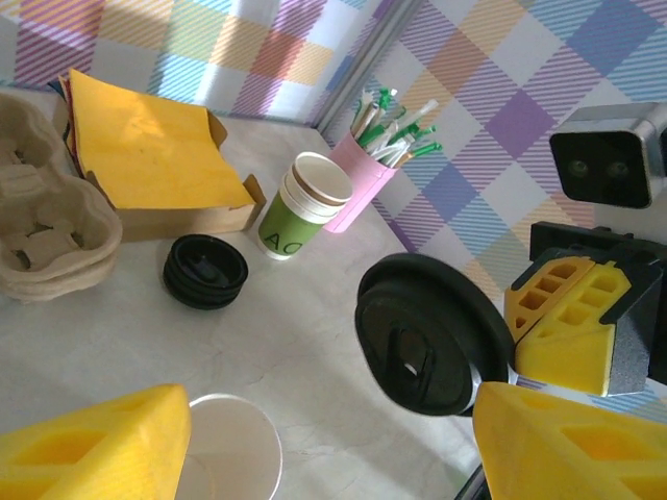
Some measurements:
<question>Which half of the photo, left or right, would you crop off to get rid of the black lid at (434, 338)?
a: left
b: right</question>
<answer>b</answer>
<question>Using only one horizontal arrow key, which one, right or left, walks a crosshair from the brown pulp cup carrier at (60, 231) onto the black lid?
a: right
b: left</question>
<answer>a</answer>
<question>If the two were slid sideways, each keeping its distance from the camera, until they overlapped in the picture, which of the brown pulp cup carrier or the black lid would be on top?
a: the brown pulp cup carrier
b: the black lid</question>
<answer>b</answer>
